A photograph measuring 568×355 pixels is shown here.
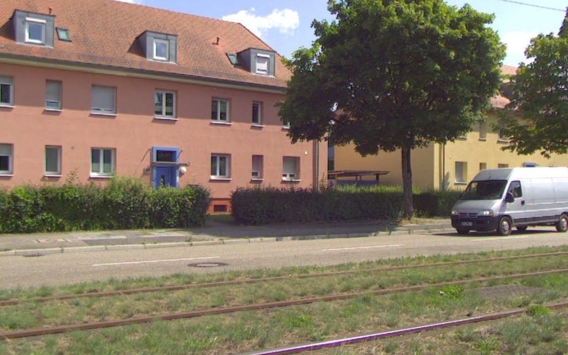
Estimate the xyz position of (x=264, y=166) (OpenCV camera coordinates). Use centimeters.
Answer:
(-111, -58, 3045)

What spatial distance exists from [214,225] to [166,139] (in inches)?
354

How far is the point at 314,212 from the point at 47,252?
13.6 m

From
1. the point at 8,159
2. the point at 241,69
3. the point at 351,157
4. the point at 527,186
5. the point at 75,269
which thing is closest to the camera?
the point at 75,269

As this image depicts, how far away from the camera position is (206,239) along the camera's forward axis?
16.5m

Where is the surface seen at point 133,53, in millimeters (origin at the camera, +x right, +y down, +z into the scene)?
(-7525, -5928, 26858)

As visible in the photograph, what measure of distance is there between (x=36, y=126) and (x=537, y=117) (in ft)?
92.0

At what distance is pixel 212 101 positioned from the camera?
95.1ft

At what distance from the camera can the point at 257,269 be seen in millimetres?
8164

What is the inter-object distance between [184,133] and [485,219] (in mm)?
14978

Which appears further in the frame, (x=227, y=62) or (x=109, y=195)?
(x=227, y=62)

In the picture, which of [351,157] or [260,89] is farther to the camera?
[351,157]

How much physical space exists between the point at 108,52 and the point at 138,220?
9802mm

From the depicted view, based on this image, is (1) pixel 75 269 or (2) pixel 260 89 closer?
(1) pixel 75 269

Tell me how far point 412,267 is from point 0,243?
35.1 feet

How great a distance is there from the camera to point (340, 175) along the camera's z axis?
34.9 m

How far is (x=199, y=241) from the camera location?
15.9 meters

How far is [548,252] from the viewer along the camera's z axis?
35.2 ft

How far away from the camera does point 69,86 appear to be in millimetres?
24608

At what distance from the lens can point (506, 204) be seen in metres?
20.1

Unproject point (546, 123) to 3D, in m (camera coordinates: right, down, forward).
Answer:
(15.46, -3.06, 33.05)

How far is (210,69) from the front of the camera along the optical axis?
93.2 ft

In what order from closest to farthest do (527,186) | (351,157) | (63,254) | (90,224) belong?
(63,254)
(90,224)
(527,186)
(351,157)
